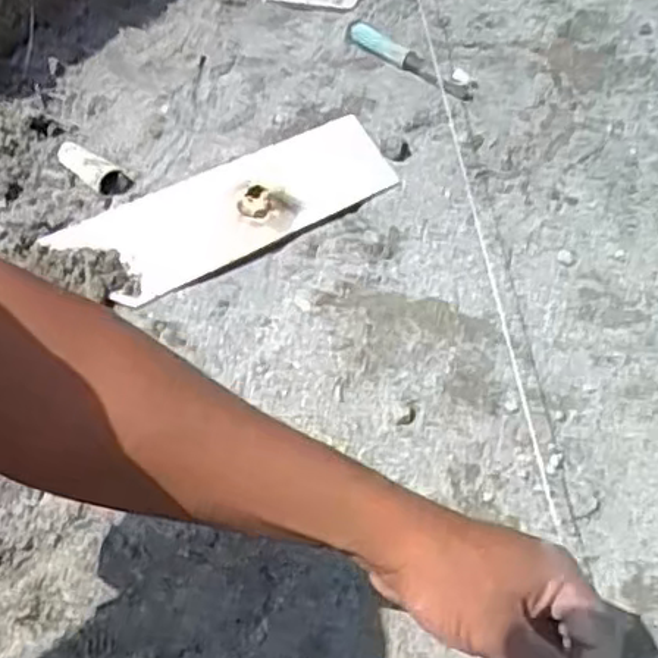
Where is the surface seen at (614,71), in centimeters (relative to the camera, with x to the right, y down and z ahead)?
(29.7, -26.9, 88.1)

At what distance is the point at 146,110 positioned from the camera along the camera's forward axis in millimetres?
877

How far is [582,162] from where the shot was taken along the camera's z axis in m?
0.803

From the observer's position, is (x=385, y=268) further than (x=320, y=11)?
No

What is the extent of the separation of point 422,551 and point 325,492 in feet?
0.171

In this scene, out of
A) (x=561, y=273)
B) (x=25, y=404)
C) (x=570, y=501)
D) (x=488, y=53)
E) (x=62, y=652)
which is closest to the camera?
(x=25, y=404)

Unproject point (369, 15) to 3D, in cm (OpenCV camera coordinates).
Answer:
(4.6, -35.4, 95.4)

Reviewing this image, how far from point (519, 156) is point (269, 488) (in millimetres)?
523

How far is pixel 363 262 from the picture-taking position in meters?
0.750

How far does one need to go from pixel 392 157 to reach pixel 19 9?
16.80 inches

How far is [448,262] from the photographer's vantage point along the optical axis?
2.437 feet

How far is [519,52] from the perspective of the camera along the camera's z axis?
911 mm

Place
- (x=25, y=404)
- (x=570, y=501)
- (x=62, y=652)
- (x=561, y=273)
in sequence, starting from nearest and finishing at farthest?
(x=25, y=404) < (x=62, y=652) < (x=570, y=501) < (x=561, y=273)

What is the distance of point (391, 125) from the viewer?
0.839m

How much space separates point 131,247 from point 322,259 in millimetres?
164

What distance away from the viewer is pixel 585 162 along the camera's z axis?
80.2 centimetres

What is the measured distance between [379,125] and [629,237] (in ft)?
0.851

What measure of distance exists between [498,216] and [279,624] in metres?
0.404

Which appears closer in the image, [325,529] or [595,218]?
[325,529]

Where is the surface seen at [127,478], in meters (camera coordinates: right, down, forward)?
(-0.090, 0.066, 0.389)

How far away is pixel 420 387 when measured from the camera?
0.658 meters

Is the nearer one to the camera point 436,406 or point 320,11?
point 436,406

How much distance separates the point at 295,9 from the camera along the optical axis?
979 mm
